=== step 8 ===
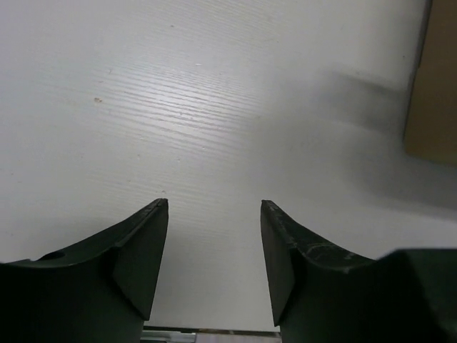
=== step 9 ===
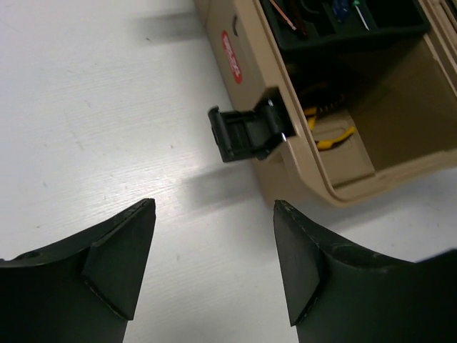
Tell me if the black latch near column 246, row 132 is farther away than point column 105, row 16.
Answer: No.
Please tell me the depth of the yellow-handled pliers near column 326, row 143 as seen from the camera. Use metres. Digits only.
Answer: 0.436
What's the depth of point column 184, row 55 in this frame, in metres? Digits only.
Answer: 0.437
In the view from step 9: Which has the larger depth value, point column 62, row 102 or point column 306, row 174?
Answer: point column 62, row 102
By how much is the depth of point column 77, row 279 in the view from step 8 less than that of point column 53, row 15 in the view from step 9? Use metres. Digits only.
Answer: 0.347
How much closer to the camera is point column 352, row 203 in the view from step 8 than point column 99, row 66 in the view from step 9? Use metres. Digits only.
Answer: 0.079
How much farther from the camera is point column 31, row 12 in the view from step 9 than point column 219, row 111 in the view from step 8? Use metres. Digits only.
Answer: 0.116
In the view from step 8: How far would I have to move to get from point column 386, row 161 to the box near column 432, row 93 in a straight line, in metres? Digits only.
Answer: 0.085
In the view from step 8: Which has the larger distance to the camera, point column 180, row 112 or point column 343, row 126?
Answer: point column 343, row 126
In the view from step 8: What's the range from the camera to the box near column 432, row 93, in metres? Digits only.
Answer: 0.301
